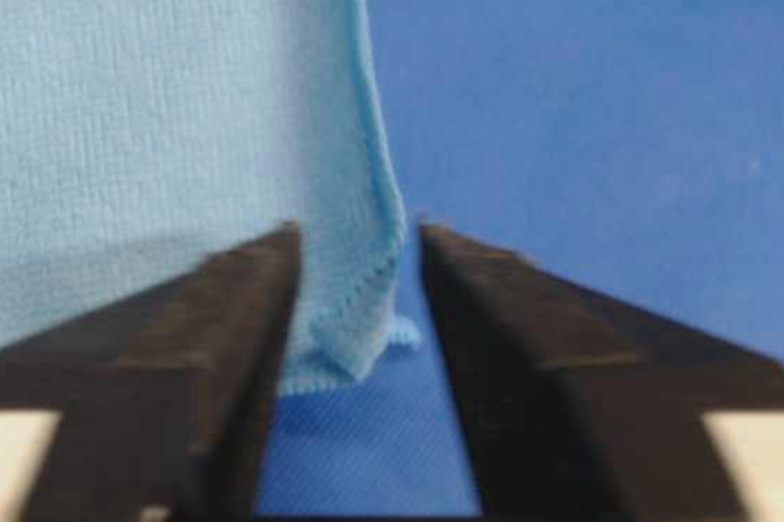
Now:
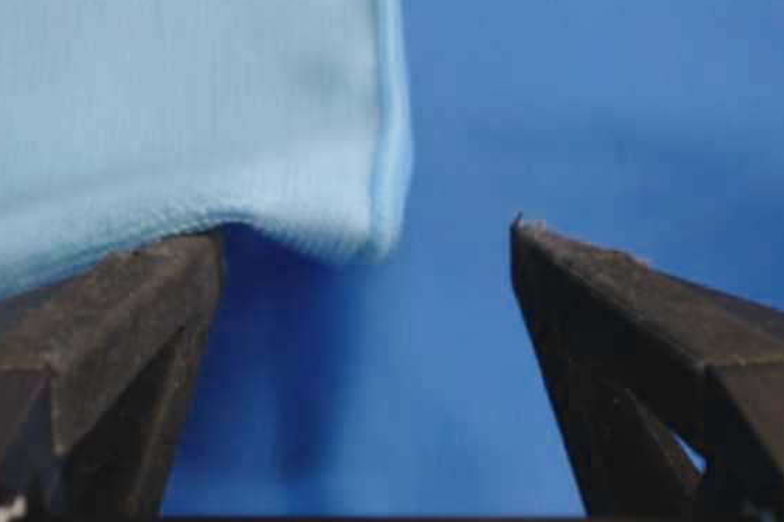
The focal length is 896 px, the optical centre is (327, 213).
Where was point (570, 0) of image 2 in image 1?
out of view
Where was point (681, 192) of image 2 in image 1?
out of view
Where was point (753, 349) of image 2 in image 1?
on the gripper
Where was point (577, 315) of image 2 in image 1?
on the gripper
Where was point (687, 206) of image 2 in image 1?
out of view
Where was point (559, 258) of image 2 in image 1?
on the gripper
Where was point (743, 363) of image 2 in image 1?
on the gripper
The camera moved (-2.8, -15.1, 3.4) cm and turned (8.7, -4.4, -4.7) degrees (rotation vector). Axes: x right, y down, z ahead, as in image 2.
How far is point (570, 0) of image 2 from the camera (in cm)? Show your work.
Same point in image 1: out of view, so can't triangulate
Depth by eye ≈ 24.7 cm
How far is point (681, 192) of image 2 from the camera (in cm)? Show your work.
Same point in image 1: out of view, so can't triangulate
Depth by eye ≈ 23.4 cm
